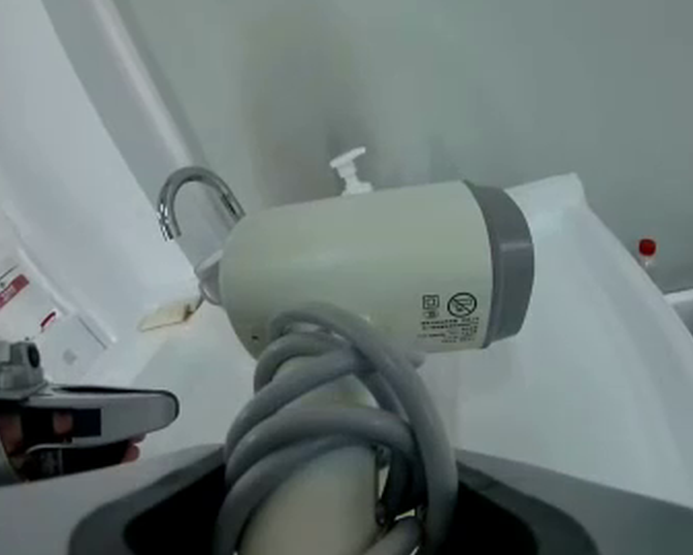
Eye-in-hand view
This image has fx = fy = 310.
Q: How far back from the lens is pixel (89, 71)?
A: Depth: 49 centimeters.
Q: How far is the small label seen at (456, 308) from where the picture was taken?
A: Approximately 11 centimeters.
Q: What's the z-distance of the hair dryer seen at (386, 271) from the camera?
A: 11 centimeters from the camera.
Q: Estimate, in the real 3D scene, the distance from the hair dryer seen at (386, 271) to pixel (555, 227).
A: Around 41 centimeters.
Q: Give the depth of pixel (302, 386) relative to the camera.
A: The depth is 9 centimeters.
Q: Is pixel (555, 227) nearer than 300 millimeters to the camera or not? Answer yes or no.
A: No.
